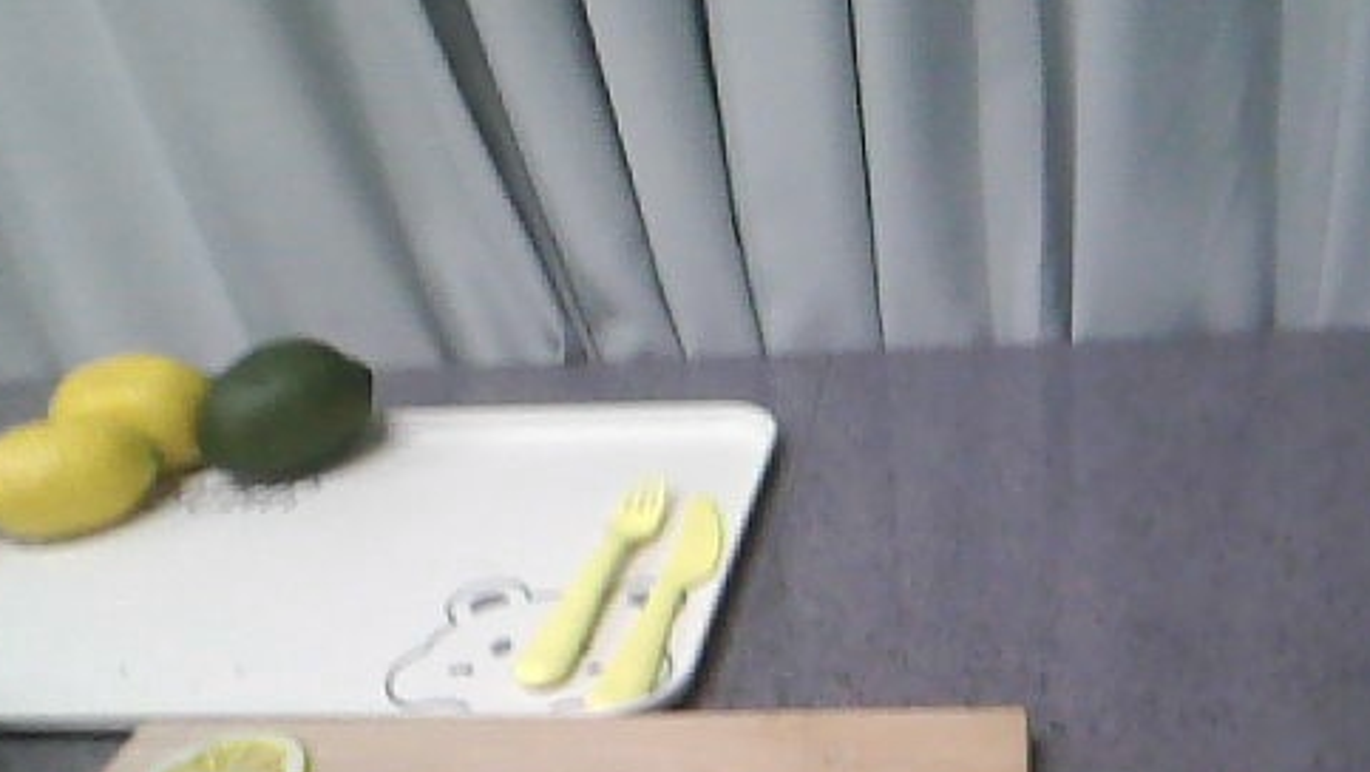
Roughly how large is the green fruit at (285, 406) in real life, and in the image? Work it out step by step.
Real size: about 6.9 cm
Opposite edges: (285, 339), (285, 478)
Size in the image = 478 - 339 = 139 px
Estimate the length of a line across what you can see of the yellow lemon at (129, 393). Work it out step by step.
Real size: about 6.8 cm
Opposite edges: (77, 369), (197, 426)
Size in the image = sqrt((197 - 77)^2 + (426 - 369)^2) = 133 px
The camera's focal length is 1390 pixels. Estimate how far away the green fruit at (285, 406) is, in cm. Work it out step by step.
Depth = focal length * real size / size in the image = 1390 * 6.9 / 139 = 69.0 cm
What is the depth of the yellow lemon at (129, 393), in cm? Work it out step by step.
Depth = focal length * real size / size in the image = 1390 * 6.8 / 133 = 71.1 cm
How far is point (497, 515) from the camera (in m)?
0.665
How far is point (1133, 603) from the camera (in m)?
0.566
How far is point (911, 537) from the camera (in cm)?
62.2
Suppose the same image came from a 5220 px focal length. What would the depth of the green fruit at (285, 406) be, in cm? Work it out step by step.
Depth = focal length * real size / size in the image = 5220 * 6.9 / 139 = 259.1 cm
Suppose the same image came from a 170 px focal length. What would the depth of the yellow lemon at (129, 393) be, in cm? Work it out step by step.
Depth = focal length * real size / size in the image = 170 * 6.8 / 133 = 8.7 cm
